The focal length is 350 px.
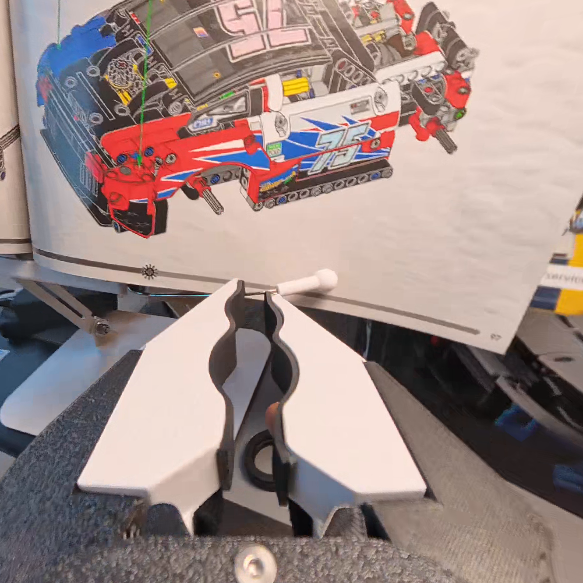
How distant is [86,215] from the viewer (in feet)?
0.507

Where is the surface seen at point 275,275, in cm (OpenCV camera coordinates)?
(-0.8, -0.6, 14.9)

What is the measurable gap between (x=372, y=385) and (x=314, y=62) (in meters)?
0.115

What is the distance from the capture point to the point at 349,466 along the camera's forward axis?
0.066 meters

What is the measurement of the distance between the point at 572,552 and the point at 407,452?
0.756 ft

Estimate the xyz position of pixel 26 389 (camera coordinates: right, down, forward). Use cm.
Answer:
(-25.7, 9.5, 30.9)

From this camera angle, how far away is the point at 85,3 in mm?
142

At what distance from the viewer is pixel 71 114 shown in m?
0.149

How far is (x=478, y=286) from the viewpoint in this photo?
13.9 centimetres

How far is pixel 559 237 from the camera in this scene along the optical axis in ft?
0.437

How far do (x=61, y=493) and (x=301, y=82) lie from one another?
0.143 m

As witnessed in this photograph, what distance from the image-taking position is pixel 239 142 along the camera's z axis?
142mm

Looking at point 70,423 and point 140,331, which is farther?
point 140,331

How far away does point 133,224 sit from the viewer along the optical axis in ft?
0.498

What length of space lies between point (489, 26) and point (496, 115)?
0.086 ft

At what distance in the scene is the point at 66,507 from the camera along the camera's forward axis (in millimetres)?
54

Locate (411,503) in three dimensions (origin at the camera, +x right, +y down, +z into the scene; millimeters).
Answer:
(21, 37, 61)

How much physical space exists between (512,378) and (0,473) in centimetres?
36.5

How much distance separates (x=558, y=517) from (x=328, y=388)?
0.790 ft
